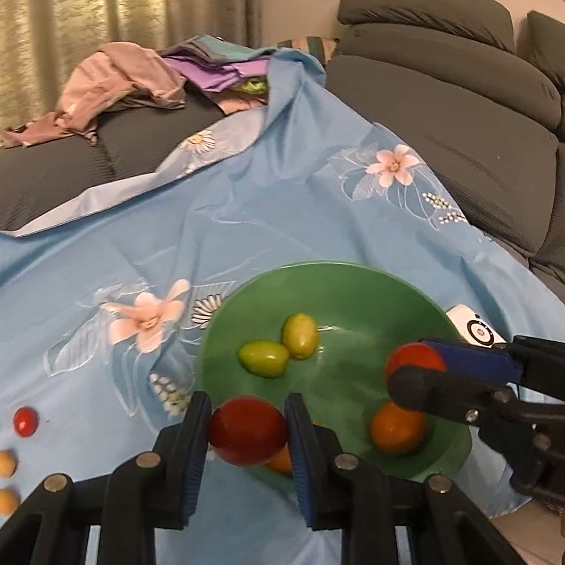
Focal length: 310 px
Measuring horizontal pixel position from the image's left edge, is the white remote nearer to that edge than the yellow-green fruit at (263,356)?
No.
In this frame rotated by 180 degrees, is the white remote to the right or left of the yellow-green fruit at (263,356)?
Left.
